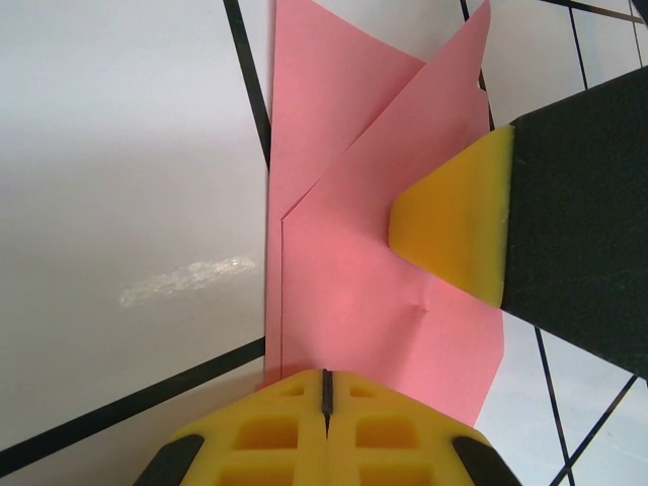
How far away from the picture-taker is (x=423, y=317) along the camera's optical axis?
0.12 metres

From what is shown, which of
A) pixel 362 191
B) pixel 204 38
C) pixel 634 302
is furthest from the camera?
pixel 362 191

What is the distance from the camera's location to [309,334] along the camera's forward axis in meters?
0.10

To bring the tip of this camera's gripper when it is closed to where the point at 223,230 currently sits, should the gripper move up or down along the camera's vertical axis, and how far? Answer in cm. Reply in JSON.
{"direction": "up", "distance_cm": 3.7}

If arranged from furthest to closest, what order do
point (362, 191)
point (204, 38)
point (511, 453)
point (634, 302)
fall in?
point (511, 453) → point (362, 191) → point (204, 38) → point (634, 302)

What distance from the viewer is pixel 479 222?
78 millimetres

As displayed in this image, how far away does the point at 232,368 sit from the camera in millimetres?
87

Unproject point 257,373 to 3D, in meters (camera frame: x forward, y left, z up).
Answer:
(0.090, 0.014, -0.029)

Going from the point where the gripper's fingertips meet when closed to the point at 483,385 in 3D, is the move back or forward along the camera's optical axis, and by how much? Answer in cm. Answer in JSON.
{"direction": "forward", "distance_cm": 4.2}

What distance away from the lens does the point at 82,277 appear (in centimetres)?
7.2

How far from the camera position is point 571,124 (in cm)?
7.0

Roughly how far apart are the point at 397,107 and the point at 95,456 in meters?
0.12

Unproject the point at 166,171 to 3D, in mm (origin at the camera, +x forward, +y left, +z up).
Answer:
(82, 32, 15)

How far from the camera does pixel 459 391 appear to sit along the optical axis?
0.421 feet

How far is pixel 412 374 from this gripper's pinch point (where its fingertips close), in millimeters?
34

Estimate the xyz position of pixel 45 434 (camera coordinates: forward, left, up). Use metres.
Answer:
(0.067, 0.047, -0.032)

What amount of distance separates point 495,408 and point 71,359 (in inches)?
5.15

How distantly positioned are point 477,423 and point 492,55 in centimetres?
14.0

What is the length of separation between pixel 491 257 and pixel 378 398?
34mm

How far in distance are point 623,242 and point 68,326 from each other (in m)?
0.10

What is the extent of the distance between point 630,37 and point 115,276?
334 millimetres

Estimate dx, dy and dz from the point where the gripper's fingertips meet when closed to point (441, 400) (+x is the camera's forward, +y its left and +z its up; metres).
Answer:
(0.029, -0.036, -0.014)

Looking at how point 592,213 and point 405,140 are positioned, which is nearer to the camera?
point 592,213

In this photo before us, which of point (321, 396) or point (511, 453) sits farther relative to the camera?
point (511, 453)

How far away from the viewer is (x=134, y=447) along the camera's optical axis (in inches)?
2.92

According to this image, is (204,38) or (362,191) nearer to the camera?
(204,38)

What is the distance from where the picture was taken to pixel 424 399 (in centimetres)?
11.8
